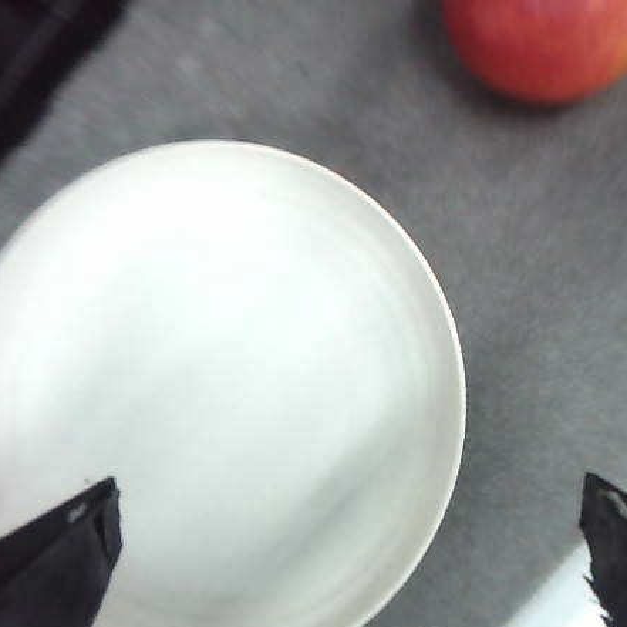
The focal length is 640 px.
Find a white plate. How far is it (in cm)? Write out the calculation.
Location: (212, 327)
Endpoints: (30, 219), (391, 594)
Apparent span = sqrt((391 - 30)**2 + (594 - 219)**2) = 521 px
Physical span ~ 20.2 cm
Distance = focal length * physical span / apparent span = 640 * 20.2 / 521 = 24.8 cm
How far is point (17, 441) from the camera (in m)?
0.268
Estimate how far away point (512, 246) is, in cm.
25.7
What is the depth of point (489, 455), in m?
0.251
